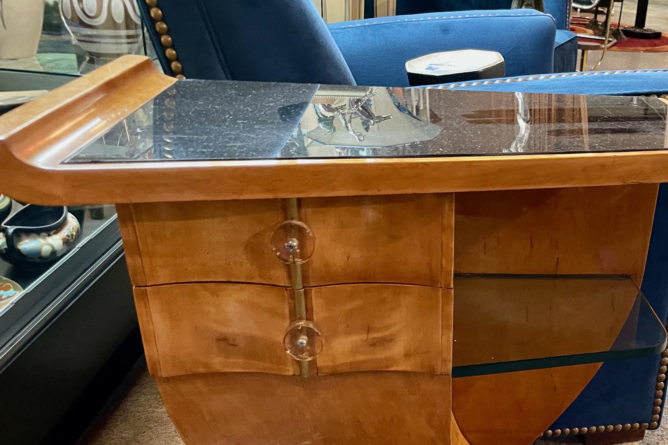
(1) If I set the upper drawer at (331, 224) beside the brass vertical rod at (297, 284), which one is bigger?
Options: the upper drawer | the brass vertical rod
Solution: the upper drawer
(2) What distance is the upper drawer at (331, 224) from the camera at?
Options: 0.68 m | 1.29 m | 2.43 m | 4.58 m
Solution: 1.29 m
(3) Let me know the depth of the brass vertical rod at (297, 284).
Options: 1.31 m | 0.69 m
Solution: 1.31 m
